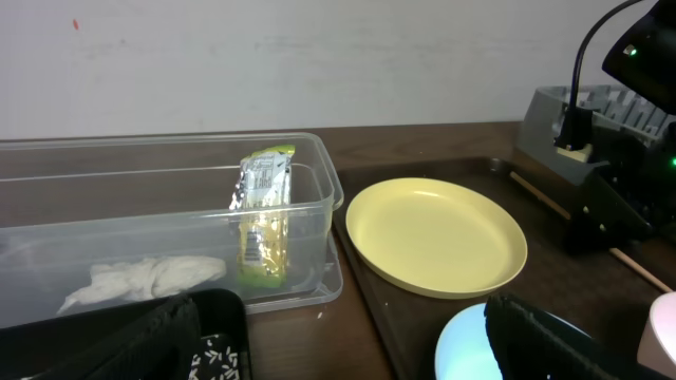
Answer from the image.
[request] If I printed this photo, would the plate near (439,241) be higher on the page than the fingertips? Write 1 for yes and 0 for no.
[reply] 1.
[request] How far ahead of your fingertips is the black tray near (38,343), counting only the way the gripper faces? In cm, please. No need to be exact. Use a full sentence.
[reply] For the fingertips to be even with the black tray near (38,343), the arm must advance 9 cm.
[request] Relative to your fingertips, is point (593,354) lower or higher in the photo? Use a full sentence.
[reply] Point (593,354) is lower in the photo.
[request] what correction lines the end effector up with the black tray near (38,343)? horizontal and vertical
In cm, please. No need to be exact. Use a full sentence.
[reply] Aiming the tool tip at the black tray near (38,343) without moving forward requires 20 cm left and 12 cm down.
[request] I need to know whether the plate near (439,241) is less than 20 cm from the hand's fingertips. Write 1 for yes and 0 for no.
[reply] 0
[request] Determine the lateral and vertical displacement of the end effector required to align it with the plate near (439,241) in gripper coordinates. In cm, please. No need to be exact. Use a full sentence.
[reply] In the gripper's frame, pointing the fingers straight at the plate near (439,241) calls for a shift of 11 cm right and 14 cm down.
